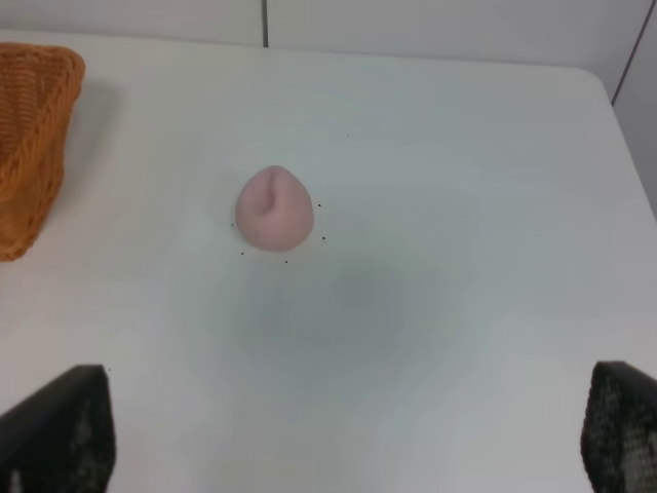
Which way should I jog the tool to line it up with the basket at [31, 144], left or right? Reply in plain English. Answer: To reach the basket at [31, 144], the hand has to go left.
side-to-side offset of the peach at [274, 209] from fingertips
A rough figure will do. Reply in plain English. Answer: Taken left-right from the claw, the peach at [274, 209] is located 0.03 metres left.
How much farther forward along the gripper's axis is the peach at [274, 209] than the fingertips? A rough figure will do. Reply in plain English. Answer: The gripper's remaining advance to be level with the peach at [274, 209] is 0.36 metres.
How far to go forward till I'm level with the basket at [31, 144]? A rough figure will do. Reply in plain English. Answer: The approach depth from the fingertips to the basket at [31, 144] is about 0.34 metres.
